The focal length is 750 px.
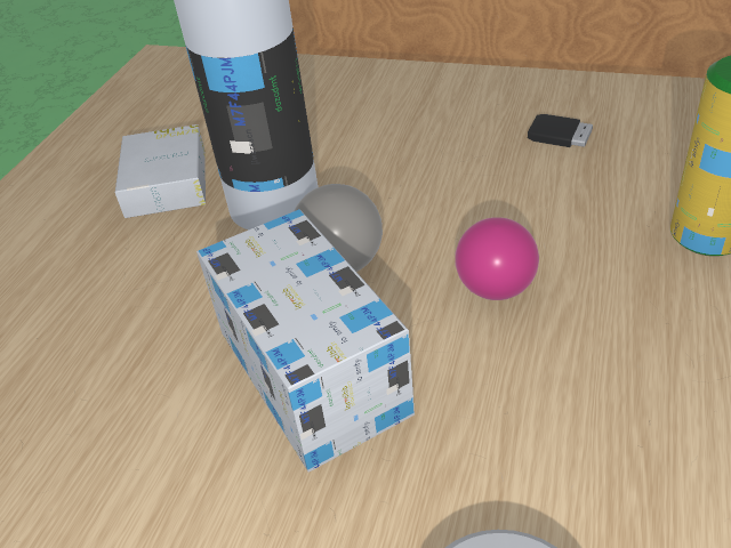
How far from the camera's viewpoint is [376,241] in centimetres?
53.0

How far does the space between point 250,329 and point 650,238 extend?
0.316 meters

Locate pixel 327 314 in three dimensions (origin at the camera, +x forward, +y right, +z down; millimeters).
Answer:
(421, -21, 23)

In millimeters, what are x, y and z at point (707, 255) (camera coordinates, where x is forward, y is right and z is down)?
(535, 244, -13)

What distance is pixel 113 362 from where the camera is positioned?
0.513 meters

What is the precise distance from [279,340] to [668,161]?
0.395 m

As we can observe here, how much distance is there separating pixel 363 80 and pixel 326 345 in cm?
44.4

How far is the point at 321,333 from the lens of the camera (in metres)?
0.410

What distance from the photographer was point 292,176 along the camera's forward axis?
57.8 centimetres

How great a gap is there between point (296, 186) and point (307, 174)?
1.5 cm

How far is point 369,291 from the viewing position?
1.415 feet

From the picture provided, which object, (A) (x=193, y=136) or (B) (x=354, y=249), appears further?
(A) (x=193, y=136)

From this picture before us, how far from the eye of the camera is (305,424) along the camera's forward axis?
408mm

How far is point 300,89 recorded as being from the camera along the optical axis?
55.5 cm

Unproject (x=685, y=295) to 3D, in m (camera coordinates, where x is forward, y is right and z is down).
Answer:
(0.513, 0.219, 0.015)

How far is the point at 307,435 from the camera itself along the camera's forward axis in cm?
41.4

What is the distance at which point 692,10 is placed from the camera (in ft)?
2.749

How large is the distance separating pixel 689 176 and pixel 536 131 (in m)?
0.174

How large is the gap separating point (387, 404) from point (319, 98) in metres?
0.411
